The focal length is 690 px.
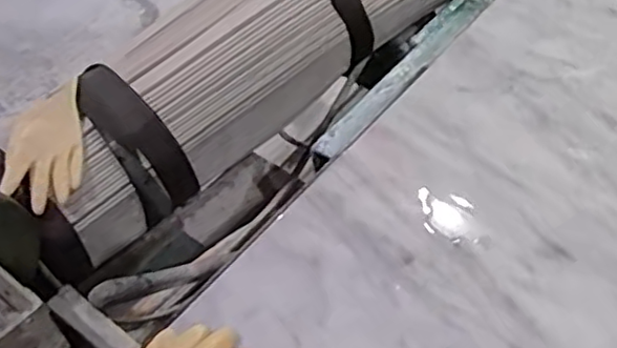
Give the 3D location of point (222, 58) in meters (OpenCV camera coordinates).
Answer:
(-0.125, -0.169, 1.012)

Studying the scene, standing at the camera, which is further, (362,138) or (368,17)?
(368,17)

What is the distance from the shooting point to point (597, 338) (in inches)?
25.48

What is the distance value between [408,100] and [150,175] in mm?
364

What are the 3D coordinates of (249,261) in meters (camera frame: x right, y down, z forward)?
(-0.062, 0.091, 0.719)

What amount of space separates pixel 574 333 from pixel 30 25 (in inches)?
67.23

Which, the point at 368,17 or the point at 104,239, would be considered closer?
the point at 104,239

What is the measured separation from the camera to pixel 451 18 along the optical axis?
0.99m

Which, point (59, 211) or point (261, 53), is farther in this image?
point (261, 53)

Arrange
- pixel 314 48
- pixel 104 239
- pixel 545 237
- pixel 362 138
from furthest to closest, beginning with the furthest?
1. pixel 314 48
2. pixel 104 239
3. pixel 362 138
4. pixel 545 237

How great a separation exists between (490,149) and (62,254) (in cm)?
56.3

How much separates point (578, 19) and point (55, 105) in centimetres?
73.9

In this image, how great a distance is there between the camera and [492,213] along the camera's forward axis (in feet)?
2.44

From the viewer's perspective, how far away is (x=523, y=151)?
80.2 cm

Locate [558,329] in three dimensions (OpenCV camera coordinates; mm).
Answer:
(242, 150, 658)

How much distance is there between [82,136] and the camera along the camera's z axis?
3.037ft

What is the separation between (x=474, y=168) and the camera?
0.79 m

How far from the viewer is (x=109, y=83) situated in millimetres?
977

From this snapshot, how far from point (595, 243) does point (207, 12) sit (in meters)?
0.65

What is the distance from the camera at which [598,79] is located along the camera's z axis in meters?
0.88

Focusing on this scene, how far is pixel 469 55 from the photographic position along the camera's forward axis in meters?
0.92

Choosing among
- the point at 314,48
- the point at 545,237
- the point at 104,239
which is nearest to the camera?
the point at 545,237

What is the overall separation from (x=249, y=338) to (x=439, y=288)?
197 mm
